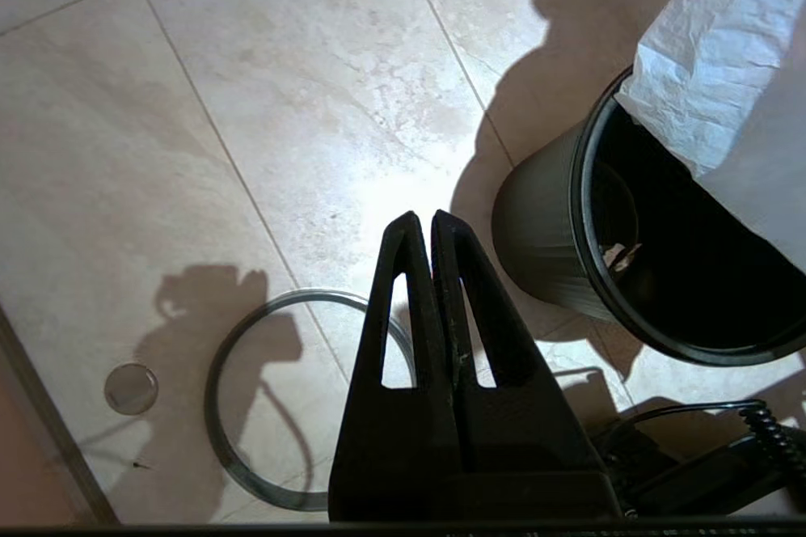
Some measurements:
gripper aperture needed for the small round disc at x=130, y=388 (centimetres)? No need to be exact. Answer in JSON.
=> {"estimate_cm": 6}
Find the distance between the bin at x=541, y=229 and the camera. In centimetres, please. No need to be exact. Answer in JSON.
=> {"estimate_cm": 49}
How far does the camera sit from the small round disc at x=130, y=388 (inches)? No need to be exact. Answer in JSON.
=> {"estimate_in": 24}
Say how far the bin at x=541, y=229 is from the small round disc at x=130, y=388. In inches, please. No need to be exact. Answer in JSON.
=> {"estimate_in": 19}
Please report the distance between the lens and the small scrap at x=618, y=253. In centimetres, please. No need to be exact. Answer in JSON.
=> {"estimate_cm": 65}
